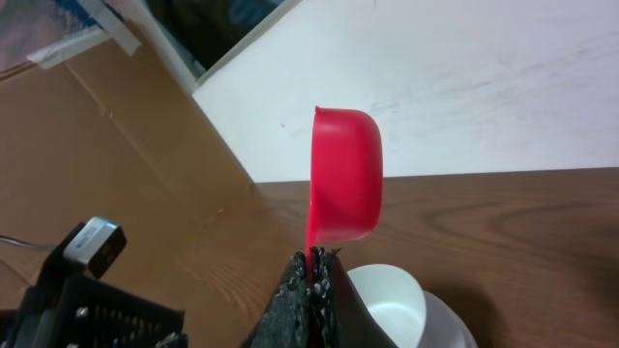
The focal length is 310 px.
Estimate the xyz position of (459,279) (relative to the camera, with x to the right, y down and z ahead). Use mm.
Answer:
(170, 120, 346)

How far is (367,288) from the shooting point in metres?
0.318

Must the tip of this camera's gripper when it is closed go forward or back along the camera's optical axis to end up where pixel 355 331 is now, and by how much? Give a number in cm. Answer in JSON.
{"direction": "back", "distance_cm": 3.6}

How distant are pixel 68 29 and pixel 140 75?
19.2 centimetres

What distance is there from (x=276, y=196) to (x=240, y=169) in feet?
0.831

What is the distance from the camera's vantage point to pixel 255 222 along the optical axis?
0.801 m

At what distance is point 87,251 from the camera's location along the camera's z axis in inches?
10.15

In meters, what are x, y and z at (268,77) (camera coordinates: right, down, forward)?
(-0.083, -0.205, 0.680)

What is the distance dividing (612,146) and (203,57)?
953 mm

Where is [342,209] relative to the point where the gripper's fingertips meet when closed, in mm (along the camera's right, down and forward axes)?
(12, -23, 4)

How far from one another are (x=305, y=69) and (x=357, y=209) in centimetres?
53.2

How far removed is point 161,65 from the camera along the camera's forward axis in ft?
3.049

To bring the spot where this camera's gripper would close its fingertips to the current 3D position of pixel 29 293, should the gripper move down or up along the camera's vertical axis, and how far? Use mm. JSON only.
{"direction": "down", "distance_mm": 47}

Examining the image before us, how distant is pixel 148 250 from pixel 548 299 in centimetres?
91.3

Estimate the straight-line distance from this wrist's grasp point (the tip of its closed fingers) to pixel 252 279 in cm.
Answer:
52.2

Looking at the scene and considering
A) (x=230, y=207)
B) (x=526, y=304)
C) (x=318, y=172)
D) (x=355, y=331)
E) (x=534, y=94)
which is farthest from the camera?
(x=230, y=207)

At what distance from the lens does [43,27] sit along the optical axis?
0.774 meters

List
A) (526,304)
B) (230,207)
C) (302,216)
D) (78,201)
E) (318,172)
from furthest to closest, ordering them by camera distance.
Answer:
(230,207) → (78,201) → (302,216) → (526,304) → (318,172)

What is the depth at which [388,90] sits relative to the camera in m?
0.497

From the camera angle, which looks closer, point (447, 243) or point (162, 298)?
point (447, 243)

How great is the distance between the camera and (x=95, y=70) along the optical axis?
832mm

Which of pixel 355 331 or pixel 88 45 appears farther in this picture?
pixel 88 45

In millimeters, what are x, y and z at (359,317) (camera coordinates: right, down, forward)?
(11, 29, 63)

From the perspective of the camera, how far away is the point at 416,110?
1.589 feet

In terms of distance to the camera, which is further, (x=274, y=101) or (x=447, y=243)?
(x=274, y=101)

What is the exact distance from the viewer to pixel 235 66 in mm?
735
